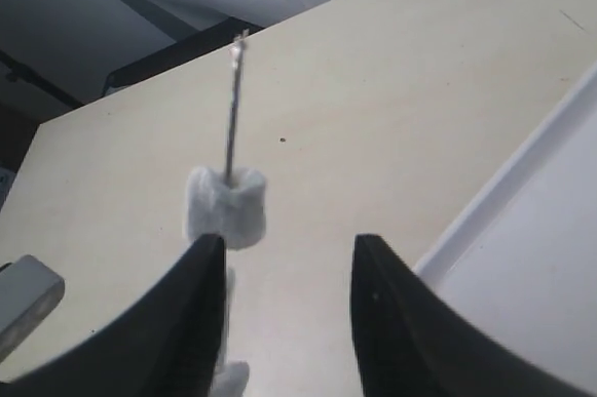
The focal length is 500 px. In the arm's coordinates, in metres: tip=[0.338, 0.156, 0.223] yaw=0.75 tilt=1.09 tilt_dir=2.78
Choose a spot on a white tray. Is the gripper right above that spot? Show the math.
White tray: at (527, 264)
Spot straight below the gripper: (568, 376)
Gap right in the image: about -0.007 m
Gap up in the image: about 0.064 m
Image right, in the arm's axes = (cos(yaw), sin(yaw)) = (cos(0.75), sin(0.75)) = (0.732, 0.682)
Image up, in the arm's axes = (-sin(yaw), cos(yaw)) = (-0.682, 0.732)
Move = gap right * image right + gap up * image up = -0.007 * (0.732, 0.682) + 0.064 * (-0.682, 0.732) = (-0.049, 0.042) m
Target = tip + move = (0.338, 0.156) + (-0.049, 0.042) = (0.289, 0.198) m
Length of the move = sqrt((-0.049)^2 + 0.042^2) = 0.065 m
Lined up (within 0.02 m)? 0.065 >= 0.02, so no
